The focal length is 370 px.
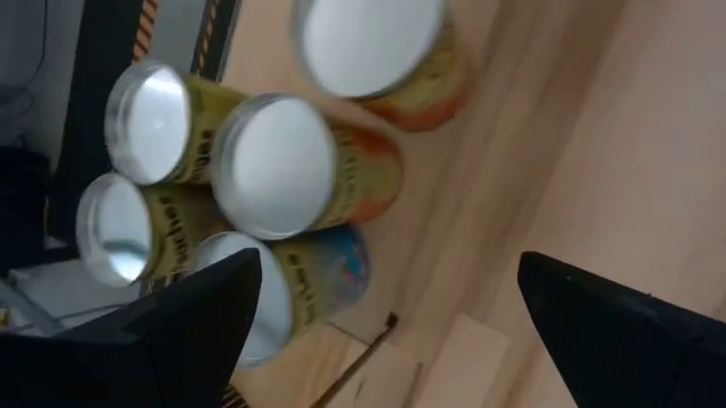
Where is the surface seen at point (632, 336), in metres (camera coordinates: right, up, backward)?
(0.051, -0.024, -0.069)

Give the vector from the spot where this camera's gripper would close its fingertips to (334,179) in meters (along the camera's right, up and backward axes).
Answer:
(-0.024, 0.031, -0.054)

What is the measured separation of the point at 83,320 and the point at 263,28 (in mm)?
2137

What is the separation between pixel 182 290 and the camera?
77 millimetres

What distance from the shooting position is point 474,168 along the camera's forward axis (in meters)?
0.264

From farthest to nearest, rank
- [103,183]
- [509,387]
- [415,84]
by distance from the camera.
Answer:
1. [509,387]
2. [103,183]
3. [415,84]

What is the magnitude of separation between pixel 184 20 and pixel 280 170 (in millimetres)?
1737

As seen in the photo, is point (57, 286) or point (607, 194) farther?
point (57, 286)

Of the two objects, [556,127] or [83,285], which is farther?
[83,285]

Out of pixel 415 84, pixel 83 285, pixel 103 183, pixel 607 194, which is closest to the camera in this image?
pixel 415 84

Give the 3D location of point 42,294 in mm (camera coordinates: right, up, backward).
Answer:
(-1713, -460, -1928)

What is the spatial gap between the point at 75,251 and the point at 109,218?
2050 millimetres

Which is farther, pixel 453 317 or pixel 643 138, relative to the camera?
pixel 453 317

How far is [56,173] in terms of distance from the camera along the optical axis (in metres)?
1.844

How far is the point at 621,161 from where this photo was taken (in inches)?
9.03

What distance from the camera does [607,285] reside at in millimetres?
81

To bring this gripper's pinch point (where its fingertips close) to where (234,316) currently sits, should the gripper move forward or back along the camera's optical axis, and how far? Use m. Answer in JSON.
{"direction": "back", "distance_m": 0.021}

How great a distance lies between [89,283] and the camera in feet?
5.815

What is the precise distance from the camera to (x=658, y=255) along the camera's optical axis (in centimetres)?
22.4

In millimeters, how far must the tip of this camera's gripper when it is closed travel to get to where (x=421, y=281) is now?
182

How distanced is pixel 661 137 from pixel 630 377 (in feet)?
0.697

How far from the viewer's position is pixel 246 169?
171 mm

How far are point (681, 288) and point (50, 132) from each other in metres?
2.464

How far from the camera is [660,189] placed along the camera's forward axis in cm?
22.2

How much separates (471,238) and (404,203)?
5.6 centimetres

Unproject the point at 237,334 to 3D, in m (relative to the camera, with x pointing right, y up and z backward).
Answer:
(-0.032, -0.031, -0.090)

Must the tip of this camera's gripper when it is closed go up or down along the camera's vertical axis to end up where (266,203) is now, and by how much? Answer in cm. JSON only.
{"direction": "up", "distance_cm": 2.1}
